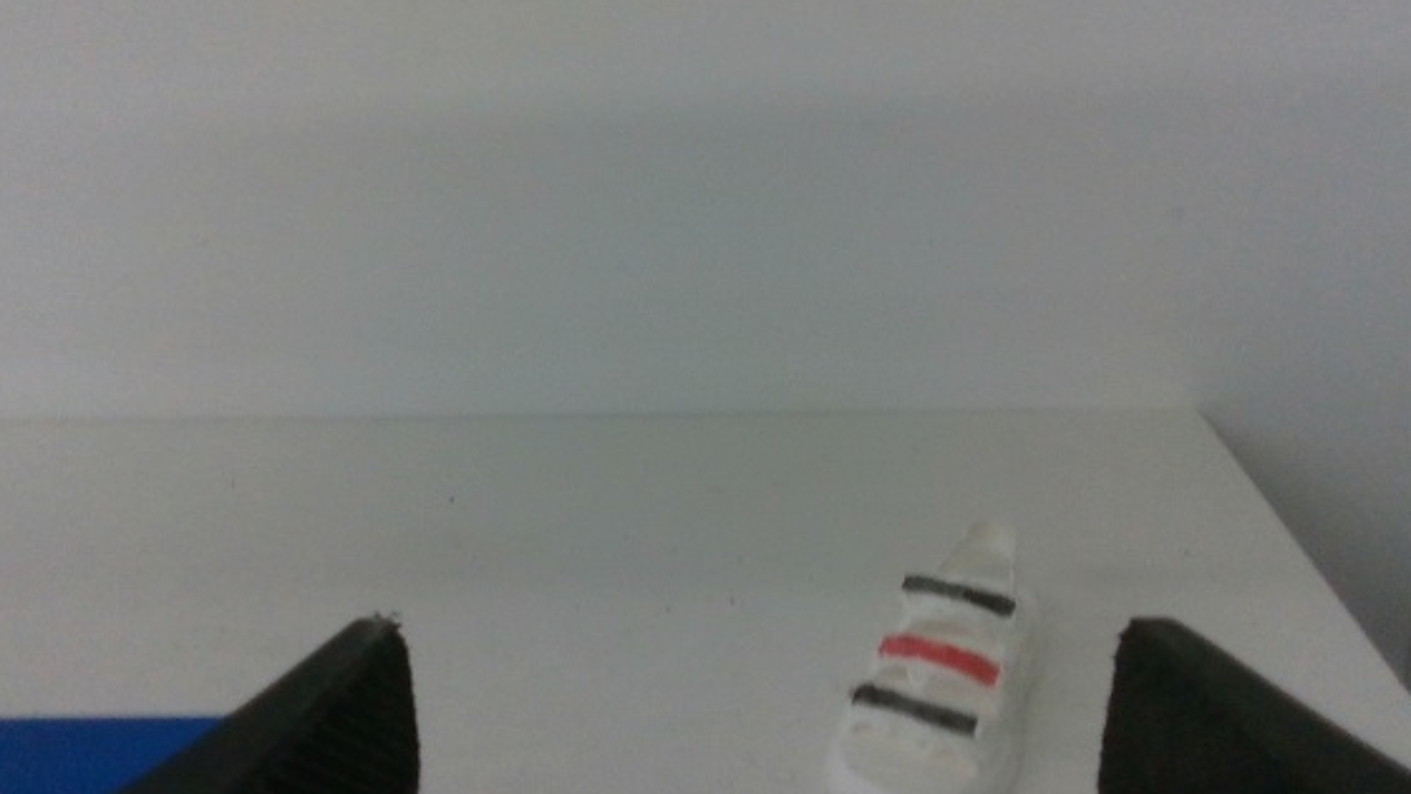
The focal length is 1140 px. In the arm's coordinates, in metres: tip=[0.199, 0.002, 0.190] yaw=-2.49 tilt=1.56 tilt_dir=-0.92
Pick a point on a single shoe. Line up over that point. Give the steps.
Single shoe: at (938, 701)
Going straight down, the gripper lands: below the picture
Offset right in the picture ~ 0.061 m
Offset up in the picture ~ 0.200 m
Picture right, in the arm's axes = (cos(yaw), sin(yaw)) = (cos(-2.49), sin(-2.49)) = (-0.795, -0.606)
Picture up, in the arm's axes = (-sin(yaw), cos(yaw)) = (0.606, -0.795)
Move = offset right * picture right + offset up * picture up = 0.061 * (-0.795, -0.606) + 0.200 * (0.606, -0.795) = (0.073, -0.196) m
Goal = tip + move = (0.199, 0.002) + (0.073, -0.196) = (0.272, -0.194) m
Length of the move = sqrt(0.073**2 + (-0.196)**2) = 0.209 m
Already lined up (within 0.02 m)? 0.209 >= 0.02, so no
